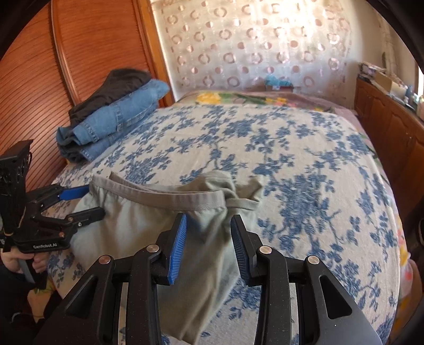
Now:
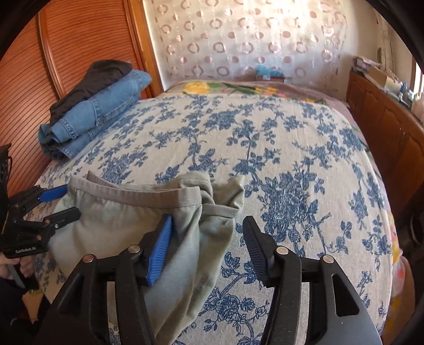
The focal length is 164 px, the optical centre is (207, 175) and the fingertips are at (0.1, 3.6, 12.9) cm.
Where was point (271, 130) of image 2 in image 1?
[285, 137]
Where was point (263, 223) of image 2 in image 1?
[281, 218]
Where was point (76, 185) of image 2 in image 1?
[99, 184]
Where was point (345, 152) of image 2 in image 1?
[352, 156]
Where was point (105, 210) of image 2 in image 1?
[128, 209]
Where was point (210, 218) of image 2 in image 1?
[234, 210]
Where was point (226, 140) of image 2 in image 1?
[244, 146]
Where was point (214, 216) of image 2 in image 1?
[238, 208]
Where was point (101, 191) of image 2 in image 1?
[124, 191]
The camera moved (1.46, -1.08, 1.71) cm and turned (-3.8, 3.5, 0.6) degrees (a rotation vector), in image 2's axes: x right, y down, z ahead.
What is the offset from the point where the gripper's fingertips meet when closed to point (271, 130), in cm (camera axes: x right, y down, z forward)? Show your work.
In image 1: (285, 137)
Lens distortion: too large to triangulate
Estimated depth ≈ 22.0 cm
Right of the camera ≈ 9.4 cm
Down from the camera ≈ -6.6 cm
From the fingertips = (right, down, depth) − fingertips = (9.4, -6.6, 22.0) − (0.1, 3.6, 12.9) = (9.3, -10.2, 9.1) cm
Between the fingers? no
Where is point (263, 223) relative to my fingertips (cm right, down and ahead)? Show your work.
In image 1: (281, 218)
Lens distortion: large, but it has little effect on this depth
Without the rotation = (281, 218) rotated by (3.8, -3.5, -0.6) degrees = (269, 205)
Disparity in y = 205 − 223 = -18 px
Pixels from centre = 205 − 175 = 30 px
Depth = (focal length × move down − pixels from centre × move ahead) ÷ disparity = (164 × (-1.08) − 30 × 1.71) ÷ (-18) = (-177.12 − 51.3) ÷ (-18) = -228.42 ÷ (-18) = 12.7 cm
Right of the camera ≈ 4.6 cm
Down from the camera ≈ 4.0 cm
From the fingertips = (right, down, depth) − fingertips = (4.6, 4.0, 12.7) − (0.1, 3.6, 12.9) = (4.5, 0.4, -0.2) cm
Between the fingers? maybe
